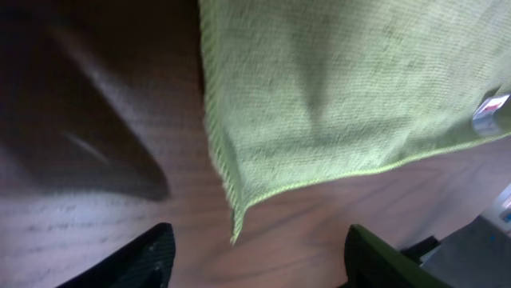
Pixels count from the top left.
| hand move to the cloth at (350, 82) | Right 0.044 m; up 0.045 m; forward 0.050 m |
